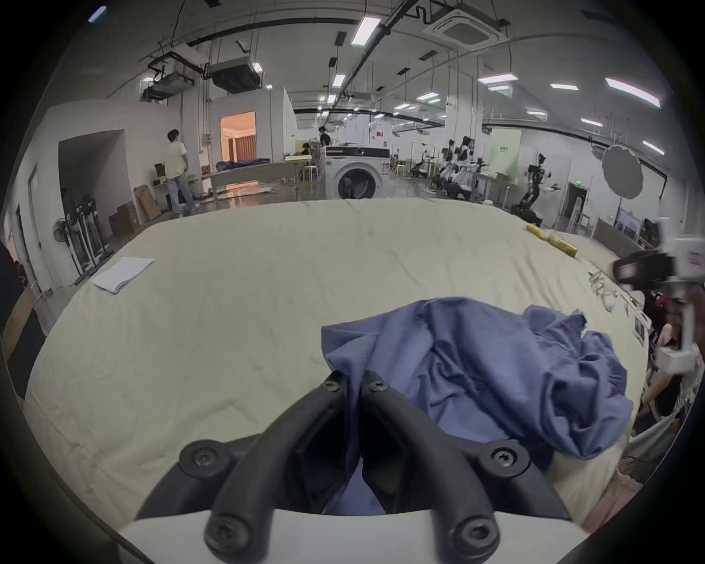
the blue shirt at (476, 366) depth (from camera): 14.5cm
